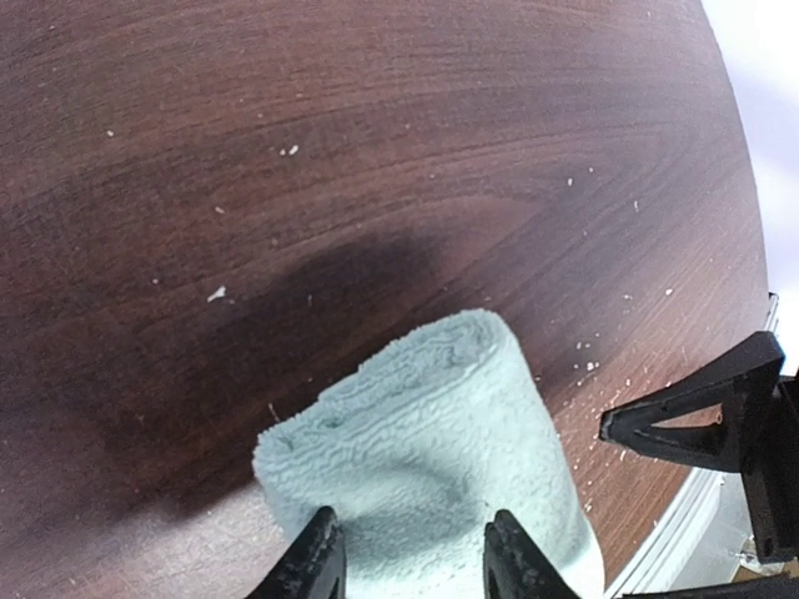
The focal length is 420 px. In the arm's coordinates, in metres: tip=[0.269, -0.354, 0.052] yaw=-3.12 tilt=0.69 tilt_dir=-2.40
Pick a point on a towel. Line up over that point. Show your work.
Towel: pixel (437, 437)
Where the gripper would land: (414, 529)
Gap right in the image ≈ 0.005 m
Gap up in the image ≈ 0.024 m
Image right, in the arm's axes = (cos(yaw), sin(yaw)) = (cos(-3.12), sin(-3.12)) = (-1.000, -0.022)
Image up, in the arm's axes = (-sin(yaw), cos(yaw)) = (0.022, -1.000)
Move = gap right · image right + gap up · image up = 0.005 · (-1.000, -0.022) + 0.024 · (0.022, -1.000) = (-0.004, -0.024) m
New position = tip + move = (0.269, -0.354) + (-0.004, -0.024) = (0.265, -0.378) m
Distance to move = √((-0.004)² + (-0.024)²) = 0.024 m
Lined up to begin with (within 0.02 m)? 0.024 ≥ 0.02, so no
